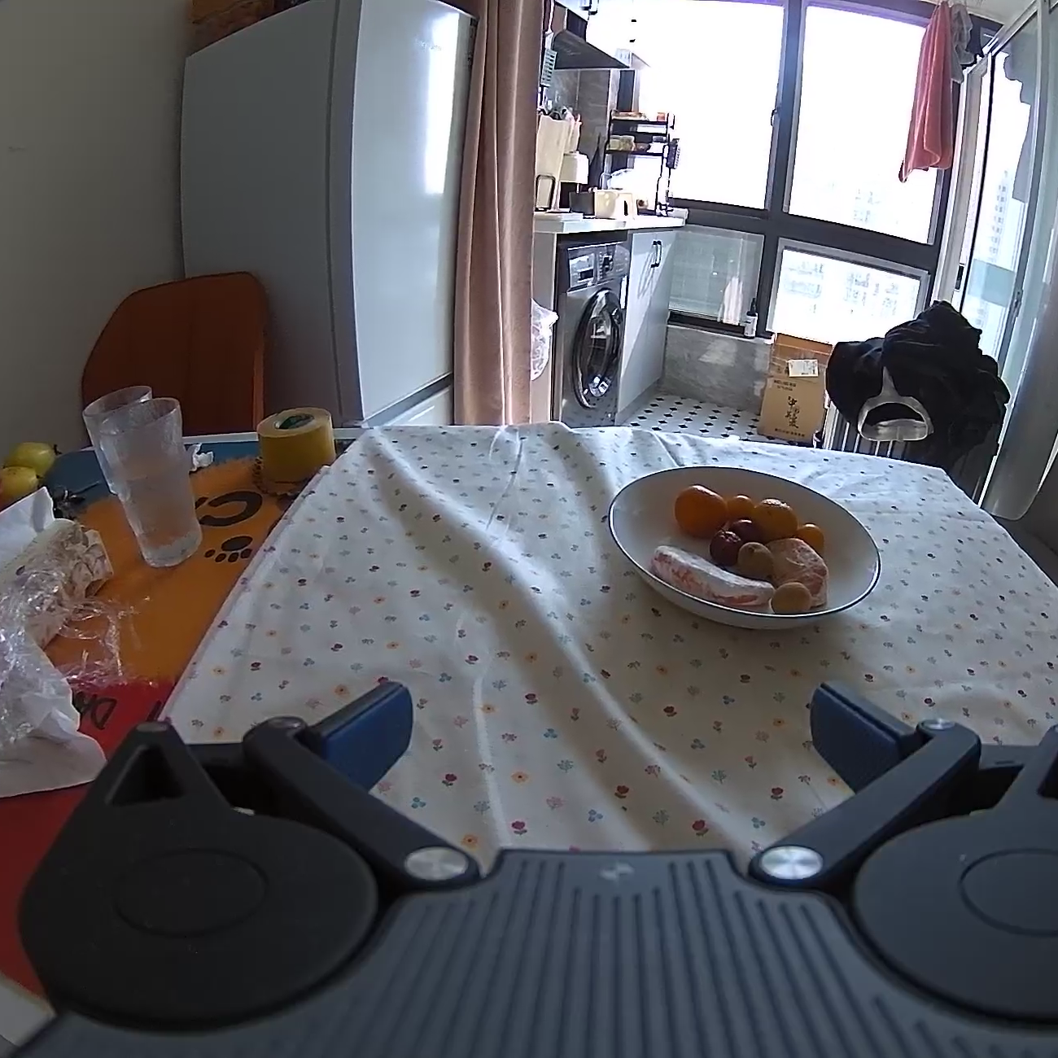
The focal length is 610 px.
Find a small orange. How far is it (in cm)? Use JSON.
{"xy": [700, 509], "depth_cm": 48.0}
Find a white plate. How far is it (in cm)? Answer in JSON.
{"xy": [641, 516], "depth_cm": 47.9}
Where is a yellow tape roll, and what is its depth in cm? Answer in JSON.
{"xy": [297, 446], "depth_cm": 52.8}
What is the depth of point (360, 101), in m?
0.755
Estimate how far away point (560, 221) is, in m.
1.562
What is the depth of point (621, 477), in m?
0.579
